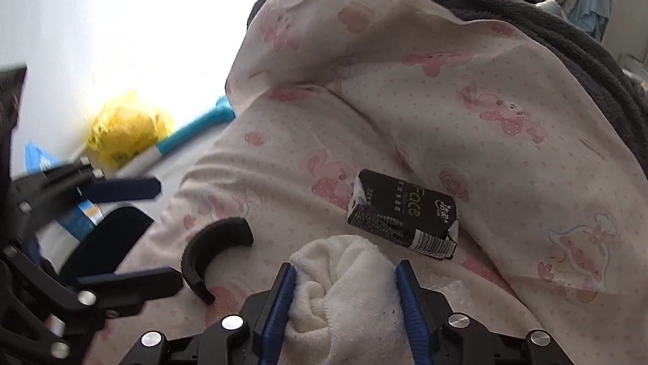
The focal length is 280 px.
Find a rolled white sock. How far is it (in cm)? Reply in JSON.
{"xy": [346, 307], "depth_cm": 9.3}
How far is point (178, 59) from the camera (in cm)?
108.9
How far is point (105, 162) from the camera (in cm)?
72.5
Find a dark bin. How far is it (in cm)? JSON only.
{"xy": [109, 235], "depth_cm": 35.0}
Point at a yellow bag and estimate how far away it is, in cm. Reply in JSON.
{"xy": [126, 132], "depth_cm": 71.8}
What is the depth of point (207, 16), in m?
1.161
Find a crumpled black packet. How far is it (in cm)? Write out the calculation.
Location: (404, 213)
Edges: (351, 196), (458, 232)
Span in the image = √((458 − 351)² + (232 − 196)²) = 113 px
Physical span ≈ 7.1 cm
Depth = focal length × physical span ÷ span in the image = 280 × 7.1 ÷ 113 = 17.6 cm
